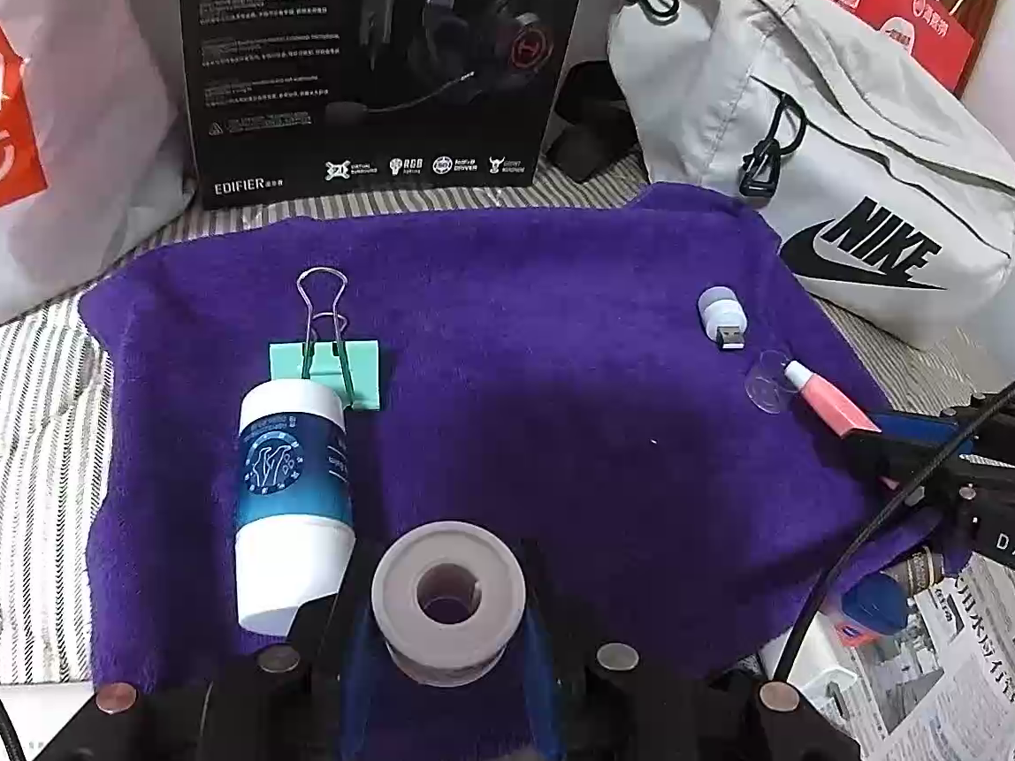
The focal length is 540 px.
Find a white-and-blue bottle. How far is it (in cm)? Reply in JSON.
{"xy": [293, 502], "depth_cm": 14.5}
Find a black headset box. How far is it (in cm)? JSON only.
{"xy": [384, 7], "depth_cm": 21.1}
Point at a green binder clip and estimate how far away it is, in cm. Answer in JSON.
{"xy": [326, 365], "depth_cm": 19.9}
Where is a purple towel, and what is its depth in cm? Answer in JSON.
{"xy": [543, 422], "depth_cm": 21.4}
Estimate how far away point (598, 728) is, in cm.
6.6
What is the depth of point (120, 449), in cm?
15.1
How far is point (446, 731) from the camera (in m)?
0.143
